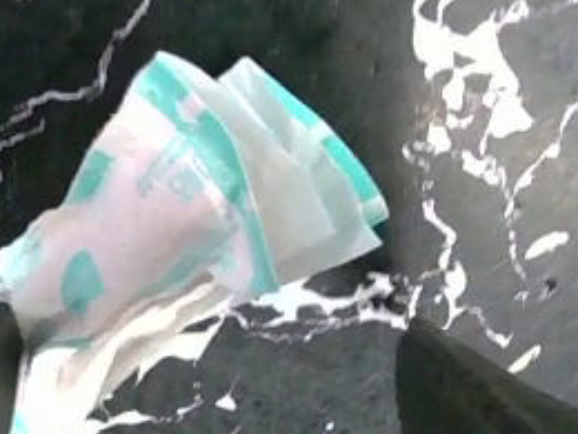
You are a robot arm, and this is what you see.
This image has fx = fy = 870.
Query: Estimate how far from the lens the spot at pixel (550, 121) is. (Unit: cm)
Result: 13.5 centimeters.
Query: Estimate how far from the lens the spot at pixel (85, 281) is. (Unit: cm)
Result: 12.1 centimeters.
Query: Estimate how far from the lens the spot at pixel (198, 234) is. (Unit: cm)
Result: 11.4 centimeters.
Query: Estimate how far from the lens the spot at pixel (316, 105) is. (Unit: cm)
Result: 12.8 centimeters.
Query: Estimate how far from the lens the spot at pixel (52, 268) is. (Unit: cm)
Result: 12.3 centimeters.
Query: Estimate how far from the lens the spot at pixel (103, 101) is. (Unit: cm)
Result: 12.3 centimeters.
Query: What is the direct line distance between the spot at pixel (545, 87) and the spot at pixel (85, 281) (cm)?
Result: 7.2 centimeters.
